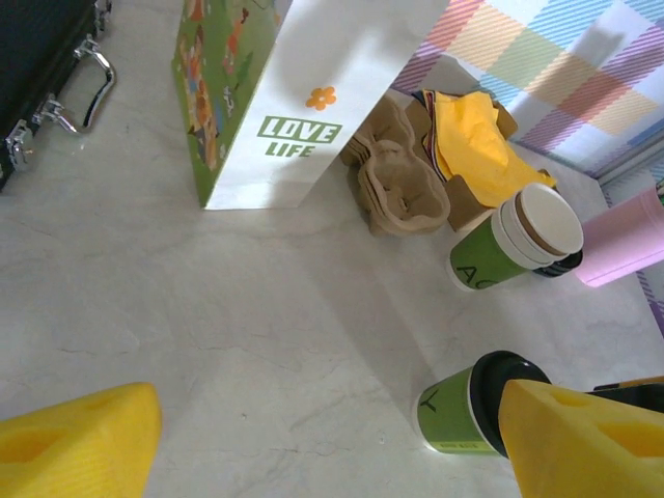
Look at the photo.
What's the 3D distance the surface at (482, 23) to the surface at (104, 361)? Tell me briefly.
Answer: Looks like 26.5 inches.
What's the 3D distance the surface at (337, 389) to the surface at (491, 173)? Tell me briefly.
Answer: Looks like 16.2 inches.
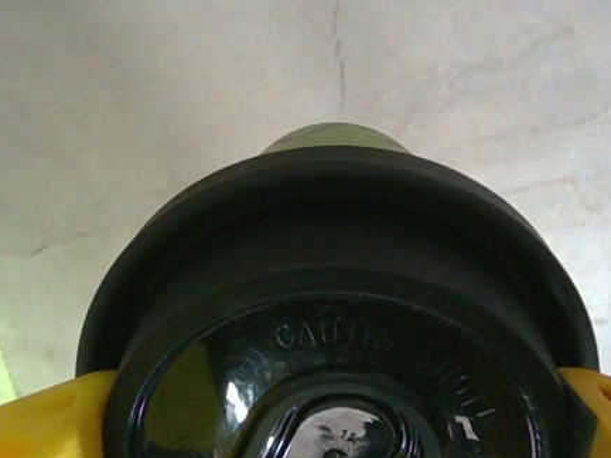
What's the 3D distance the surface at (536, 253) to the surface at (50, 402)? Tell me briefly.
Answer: Looks like 2.9 inches.
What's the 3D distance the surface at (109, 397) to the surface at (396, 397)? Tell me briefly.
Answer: Looks like 1.6 inches.
